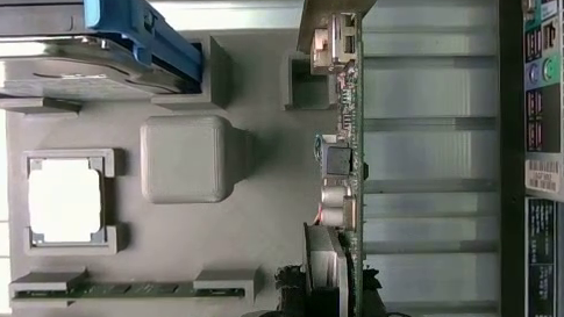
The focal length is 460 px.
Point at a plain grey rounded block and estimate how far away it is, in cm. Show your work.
Position in the image: (193, 156)
Edge pixels: (193, 116), (195, 202)
Apparent size = sqrt((195 - 193)^2 + (202 - 116)^2) = 86 px
Real size: about 2.8 cm
Depth = focal length * real size / apparent size = 460 * 2.8 / 86 = 15.0 cm
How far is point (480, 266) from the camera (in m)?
0.294
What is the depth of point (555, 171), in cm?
24.4
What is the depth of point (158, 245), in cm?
29.1
